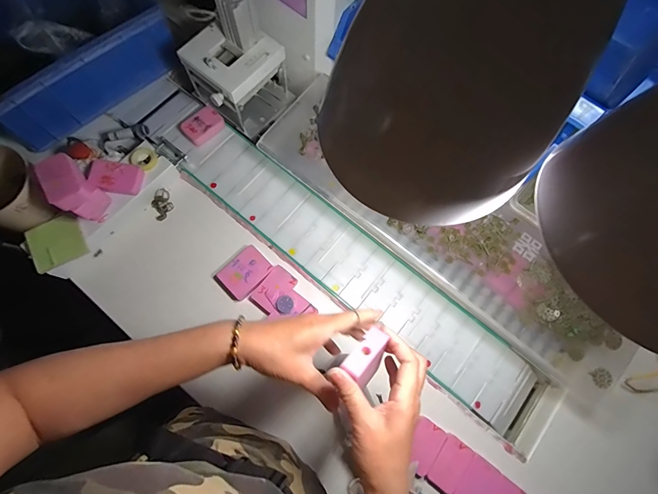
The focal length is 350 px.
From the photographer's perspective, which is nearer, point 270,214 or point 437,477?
point 437,477

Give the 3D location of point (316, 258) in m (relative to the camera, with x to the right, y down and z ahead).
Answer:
(-0.022, 0.019, 0.594)

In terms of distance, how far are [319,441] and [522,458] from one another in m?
0.311

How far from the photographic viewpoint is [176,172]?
0.613m

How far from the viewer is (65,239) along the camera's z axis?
54.2 cm

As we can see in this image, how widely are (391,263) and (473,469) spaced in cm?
32.7

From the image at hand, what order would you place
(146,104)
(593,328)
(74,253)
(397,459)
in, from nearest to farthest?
(397,459), (593,328), (74,253), (146,104)

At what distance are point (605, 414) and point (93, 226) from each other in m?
0.880

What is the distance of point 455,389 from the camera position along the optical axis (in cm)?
54.3

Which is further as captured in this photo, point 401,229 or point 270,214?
point 270,214

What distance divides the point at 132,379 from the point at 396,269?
41.3 cm

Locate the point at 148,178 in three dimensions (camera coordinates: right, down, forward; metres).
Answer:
(-0.301, -0.114, 0.581)

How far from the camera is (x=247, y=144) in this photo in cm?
64.6

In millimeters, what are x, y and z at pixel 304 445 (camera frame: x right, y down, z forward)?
(-36, 297, 521)

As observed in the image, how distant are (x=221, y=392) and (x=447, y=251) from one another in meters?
0.410

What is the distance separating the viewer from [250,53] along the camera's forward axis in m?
0.573

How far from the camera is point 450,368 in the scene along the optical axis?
0.551 metres

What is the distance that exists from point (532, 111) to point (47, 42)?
29.22 inches

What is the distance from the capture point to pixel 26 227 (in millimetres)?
540

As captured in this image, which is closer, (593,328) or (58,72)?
(593,328)

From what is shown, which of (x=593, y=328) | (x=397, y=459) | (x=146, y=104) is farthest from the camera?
(x=146, y=104)

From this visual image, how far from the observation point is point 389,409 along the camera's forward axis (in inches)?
12.60

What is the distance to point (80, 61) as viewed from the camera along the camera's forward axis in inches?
22.06
